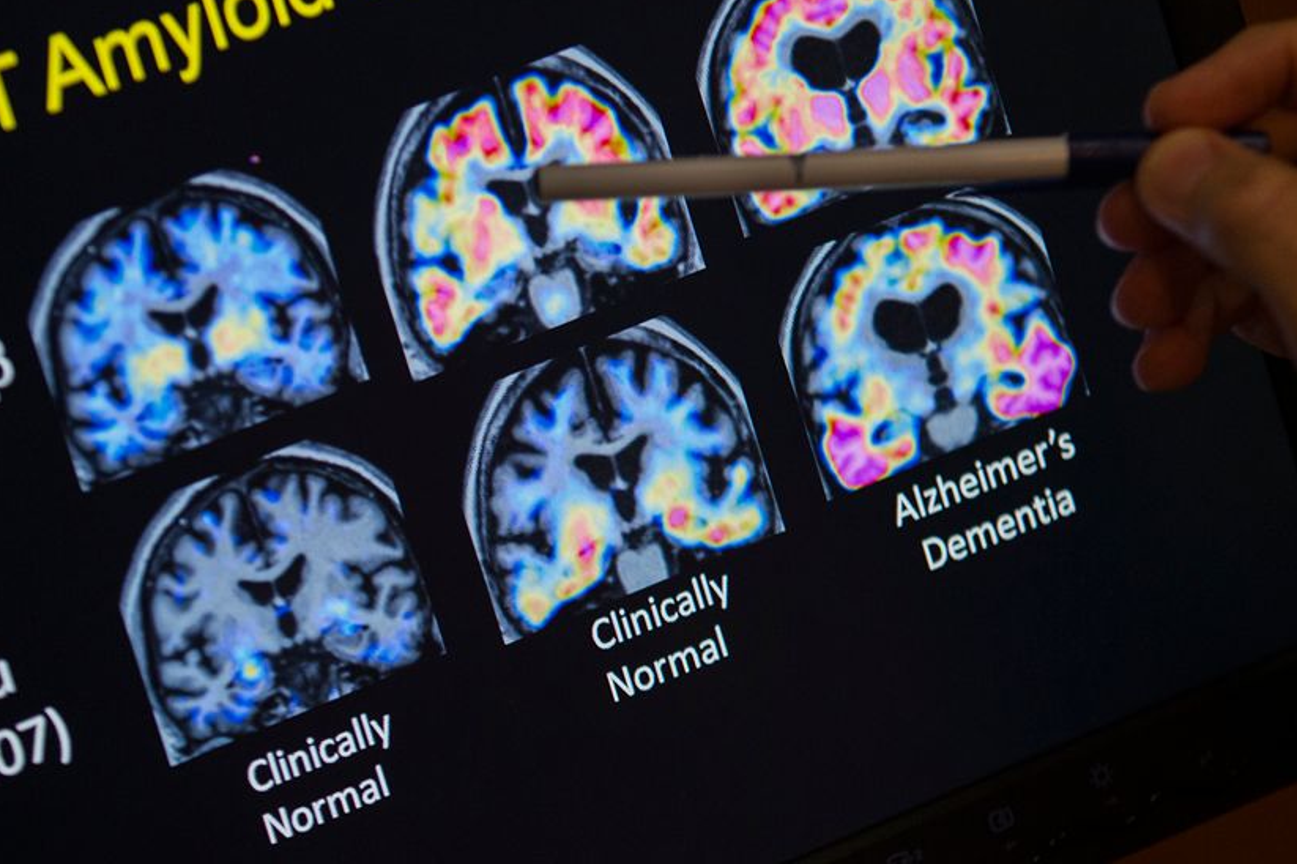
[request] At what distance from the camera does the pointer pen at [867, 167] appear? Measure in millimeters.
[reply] 531 mm or so.
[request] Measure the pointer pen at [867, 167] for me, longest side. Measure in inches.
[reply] About 5.7 in.
